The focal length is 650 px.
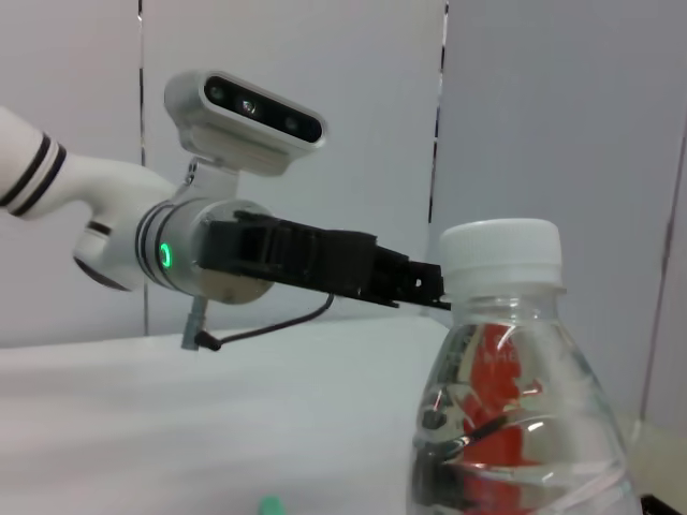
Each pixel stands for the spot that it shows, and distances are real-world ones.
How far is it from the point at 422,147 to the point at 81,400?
0.566 meters

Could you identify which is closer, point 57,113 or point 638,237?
point 638,237

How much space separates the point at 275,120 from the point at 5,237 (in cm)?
55.1

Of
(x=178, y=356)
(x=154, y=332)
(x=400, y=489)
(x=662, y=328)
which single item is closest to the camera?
(x=400, y=489)

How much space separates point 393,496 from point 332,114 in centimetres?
54.5

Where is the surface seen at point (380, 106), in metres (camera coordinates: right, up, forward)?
(0.042, 0.214, 0.913)

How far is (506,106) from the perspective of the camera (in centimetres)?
80.1

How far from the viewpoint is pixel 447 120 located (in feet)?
3.009

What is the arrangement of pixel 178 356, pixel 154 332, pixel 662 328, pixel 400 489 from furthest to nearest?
pixel 154 332 → pixel 178 356 → pixel 662 328 → pixel 400 489

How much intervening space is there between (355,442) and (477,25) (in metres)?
0.556

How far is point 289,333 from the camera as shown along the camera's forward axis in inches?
34.45

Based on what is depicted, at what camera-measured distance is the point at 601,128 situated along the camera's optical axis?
26.28 inches

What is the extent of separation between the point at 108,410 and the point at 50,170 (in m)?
0.291

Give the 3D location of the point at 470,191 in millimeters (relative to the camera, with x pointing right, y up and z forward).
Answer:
(161, 91, 874)

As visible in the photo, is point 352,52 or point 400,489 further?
point 352,52

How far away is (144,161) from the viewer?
0.827 meters

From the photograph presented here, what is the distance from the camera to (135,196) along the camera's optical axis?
43.0 centimetres

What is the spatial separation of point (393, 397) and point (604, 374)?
0.721ft

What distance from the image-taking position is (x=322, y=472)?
21.21 inches

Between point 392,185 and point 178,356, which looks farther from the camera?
point 392,185

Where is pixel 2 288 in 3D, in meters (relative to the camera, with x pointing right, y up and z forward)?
(-0.420, -0.035, 0.792)

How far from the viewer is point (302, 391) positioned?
0.695m

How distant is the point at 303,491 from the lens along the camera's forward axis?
50.8 cm
